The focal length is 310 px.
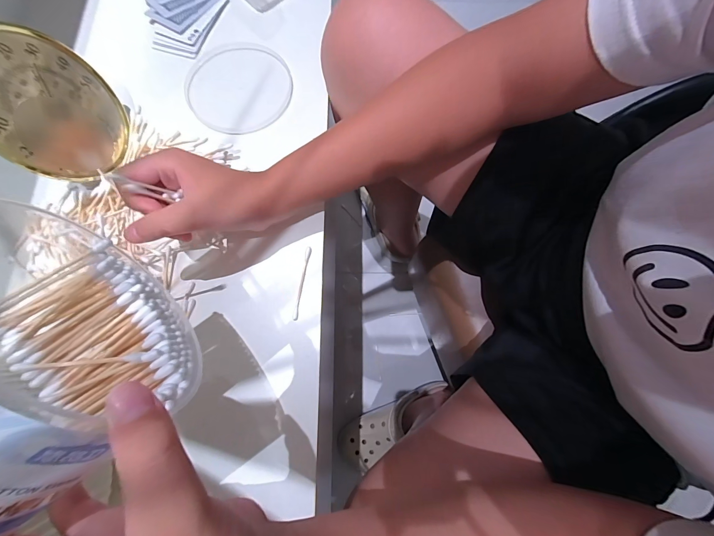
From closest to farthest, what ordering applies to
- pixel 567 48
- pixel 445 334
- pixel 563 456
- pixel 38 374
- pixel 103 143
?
pixel 38 374 → pixel 567 48 → pixel 563 456 → pixel 103 143 → pixel 445 334

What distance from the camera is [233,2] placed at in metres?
0.380

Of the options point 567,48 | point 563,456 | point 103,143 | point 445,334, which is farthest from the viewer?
point 445,334

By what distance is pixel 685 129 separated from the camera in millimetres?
191

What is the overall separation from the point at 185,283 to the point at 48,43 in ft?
0.788

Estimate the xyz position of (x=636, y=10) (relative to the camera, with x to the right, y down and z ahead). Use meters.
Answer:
(0.143, -0.132, 0.159)

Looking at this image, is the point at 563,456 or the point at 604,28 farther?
the point at 563,456

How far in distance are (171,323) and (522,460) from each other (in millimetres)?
266

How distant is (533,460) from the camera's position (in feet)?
0.774

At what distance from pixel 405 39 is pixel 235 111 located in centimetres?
19.5

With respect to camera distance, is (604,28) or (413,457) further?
(413,457)

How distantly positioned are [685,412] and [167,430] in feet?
0.845

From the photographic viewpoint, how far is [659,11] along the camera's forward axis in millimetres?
154

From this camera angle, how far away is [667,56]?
0.537 feet

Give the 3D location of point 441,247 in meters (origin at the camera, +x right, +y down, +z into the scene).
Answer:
(0.123, -0.030, 0.450)

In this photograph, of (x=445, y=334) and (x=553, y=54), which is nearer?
(x=553, y=54)

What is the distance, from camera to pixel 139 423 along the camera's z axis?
4.03 inches

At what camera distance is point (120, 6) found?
0.423 meters

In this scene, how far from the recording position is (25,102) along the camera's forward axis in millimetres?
257

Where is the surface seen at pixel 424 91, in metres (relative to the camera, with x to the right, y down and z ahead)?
(0.050, -0.132, 0.232)

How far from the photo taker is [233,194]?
0.787 feet

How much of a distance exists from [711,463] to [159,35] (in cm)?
58.7

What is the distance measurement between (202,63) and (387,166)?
10.69 inches
